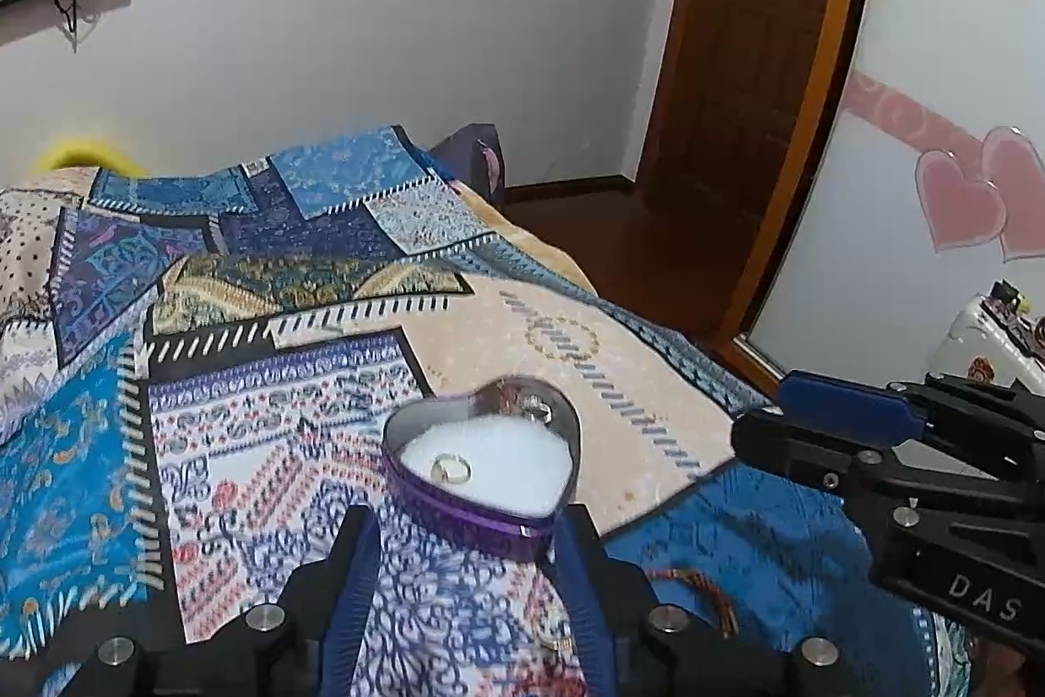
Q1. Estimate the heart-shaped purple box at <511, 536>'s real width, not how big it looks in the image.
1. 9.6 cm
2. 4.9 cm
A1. 1. 9.6 cm

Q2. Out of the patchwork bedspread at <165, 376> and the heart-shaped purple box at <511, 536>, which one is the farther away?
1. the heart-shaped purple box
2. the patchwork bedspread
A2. 2. the patchwork bedspread

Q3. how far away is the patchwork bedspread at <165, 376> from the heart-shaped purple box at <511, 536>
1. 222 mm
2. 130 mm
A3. 1. 222 mm

